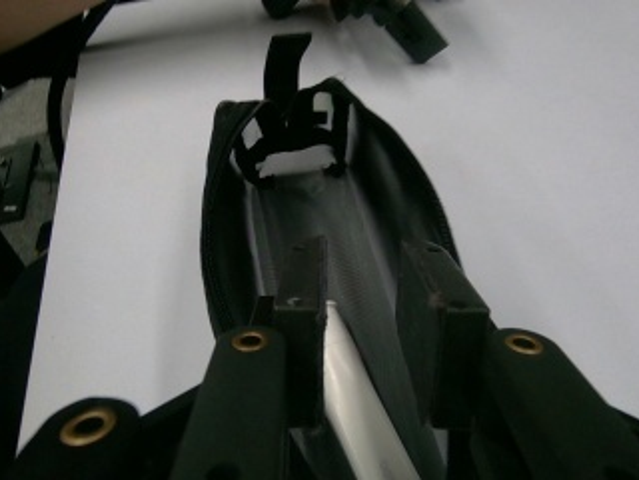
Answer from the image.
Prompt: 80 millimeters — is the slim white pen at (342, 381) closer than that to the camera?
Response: no

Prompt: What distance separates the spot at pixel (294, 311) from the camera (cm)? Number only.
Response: 8

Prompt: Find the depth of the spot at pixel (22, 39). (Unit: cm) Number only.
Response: 31

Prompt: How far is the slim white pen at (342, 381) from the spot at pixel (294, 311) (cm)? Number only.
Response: 10

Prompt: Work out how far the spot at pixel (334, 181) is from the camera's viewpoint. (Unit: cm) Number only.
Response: 25

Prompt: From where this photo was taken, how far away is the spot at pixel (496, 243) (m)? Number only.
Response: 0.22

